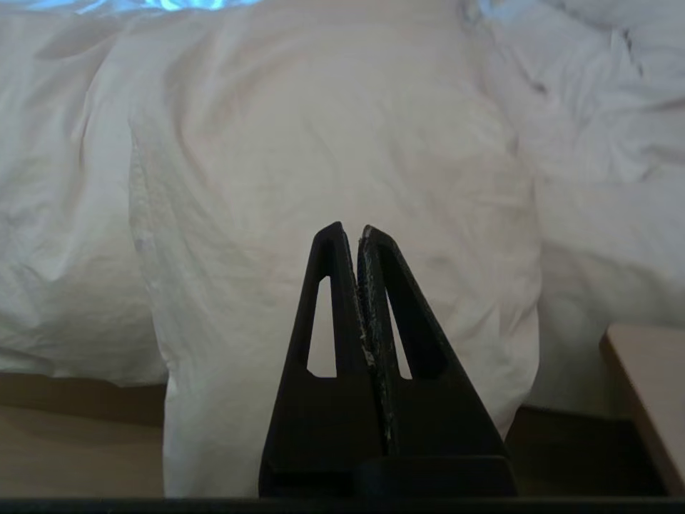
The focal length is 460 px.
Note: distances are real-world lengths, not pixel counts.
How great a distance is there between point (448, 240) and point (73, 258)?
1.069 ft

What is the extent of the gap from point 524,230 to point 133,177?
333mm

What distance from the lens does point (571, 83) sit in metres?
0.617

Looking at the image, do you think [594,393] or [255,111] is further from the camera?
[594,393]

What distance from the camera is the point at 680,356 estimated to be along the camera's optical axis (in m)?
0.408

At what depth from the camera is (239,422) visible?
36.9 cm

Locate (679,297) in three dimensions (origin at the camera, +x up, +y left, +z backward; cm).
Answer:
(-3.9, -32.2, -45.4)

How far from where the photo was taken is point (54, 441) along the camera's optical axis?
2.552 ft

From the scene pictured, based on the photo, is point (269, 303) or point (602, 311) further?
point (602, 311)

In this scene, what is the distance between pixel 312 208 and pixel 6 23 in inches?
21.13

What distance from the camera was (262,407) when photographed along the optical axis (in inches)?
14.20

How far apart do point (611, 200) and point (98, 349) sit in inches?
21.26

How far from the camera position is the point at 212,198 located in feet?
1.150

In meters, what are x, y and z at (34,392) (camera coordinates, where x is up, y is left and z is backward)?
(-0.240, 0.548, -0.789)

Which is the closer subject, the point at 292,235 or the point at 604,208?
the point at 292,235

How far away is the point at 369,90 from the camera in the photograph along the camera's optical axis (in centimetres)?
40.7

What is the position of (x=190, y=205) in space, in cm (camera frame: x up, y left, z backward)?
(3.9, 11.7, -34.8)

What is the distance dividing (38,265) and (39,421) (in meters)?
0.559

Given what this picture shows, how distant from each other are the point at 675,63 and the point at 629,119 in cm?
7.1

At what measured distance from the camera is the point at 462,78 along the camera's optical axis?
440 mm

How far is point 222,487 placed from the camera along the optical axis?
40.6 cm
